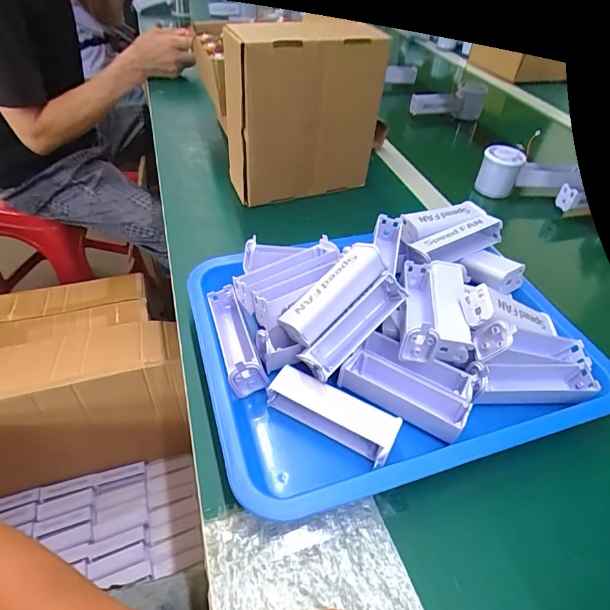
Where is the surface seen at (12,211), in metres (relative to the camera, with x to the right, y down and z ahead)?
(-0.720, -0.232, 1.046)

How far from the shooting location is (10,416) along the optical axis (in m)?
0.726

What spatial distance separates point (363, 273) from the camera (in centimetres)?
35.6

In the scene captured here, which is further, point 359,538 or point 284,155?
point 284,155

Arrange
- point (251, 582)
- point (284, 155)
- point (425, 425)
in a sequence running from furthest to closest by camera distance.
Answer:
point (284, 155), point (425, 425), point (251, 582)

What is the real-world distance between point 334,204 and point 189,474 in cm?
68.6

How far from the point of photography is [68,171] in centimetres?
98.6

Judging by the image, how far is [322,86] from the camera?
0.511 m

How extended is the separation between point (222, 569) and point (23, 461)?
0.729 metres

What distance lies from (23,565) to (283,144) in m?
0.471

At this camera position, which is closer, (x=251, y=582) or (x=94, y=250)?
(x=251, y=582)

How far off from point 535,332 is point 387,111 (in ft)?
3.288

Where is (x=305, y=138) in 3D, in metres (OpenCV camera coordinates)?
(0.000, -0.210, 0.536)

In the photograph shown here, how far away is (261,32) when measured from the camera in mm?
558

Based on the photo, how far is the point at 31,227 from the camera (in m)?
1.077

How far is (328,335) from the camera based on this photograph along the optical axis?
347 millimetres

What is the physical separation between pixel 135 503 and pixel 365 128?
86.9 centimetres

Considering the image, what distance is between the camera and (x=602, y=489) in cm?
31.6

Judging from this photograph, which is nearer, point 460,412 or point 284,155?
point 460,412

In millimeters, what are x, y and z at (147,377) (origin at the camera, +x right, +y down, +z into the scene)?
(-294, 136, 794)

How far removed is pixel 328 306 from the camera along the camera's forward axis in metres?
0.339

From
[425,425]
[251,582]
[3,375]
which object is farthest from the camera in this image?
[3,375]

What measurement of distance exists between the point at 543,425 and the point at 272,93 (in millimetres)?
402
